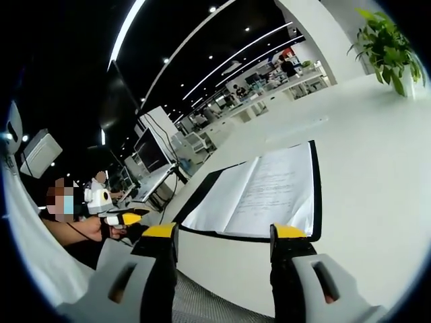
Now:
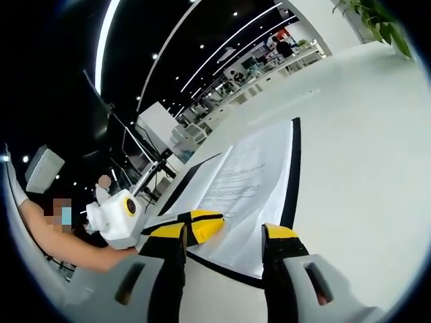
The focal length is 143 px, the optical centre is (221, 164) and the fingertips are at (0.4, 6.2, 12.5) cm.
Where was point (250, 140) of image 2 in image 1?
[276, 154]
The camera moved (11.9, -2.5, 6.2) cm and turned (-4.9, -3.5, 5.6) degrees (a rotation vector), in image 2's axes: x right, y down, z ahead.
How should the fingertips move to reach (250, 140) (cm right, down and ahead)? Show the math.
Same point in image 1: (276, 154)
Lens distortion: too large to triangulate
Estimated depth ≈ 34.6 cm
Right of the camera = (x - centre x) * depth / focal length = (250 - 221) * 34.6 / 143 = 7.0 cm
Down from the camera = (y - centre y) * depth / focal length = (140 - 164) * 34.6 / 143 = -5.8 cm
From the fingertips = (right, down, depth) - fingertips = (7.0, -5.8, 34.6) - (0.4, 6.2, 12.5) = (6.6, -12.0, 22.1) cm
Is that point where the fingertips would close? no
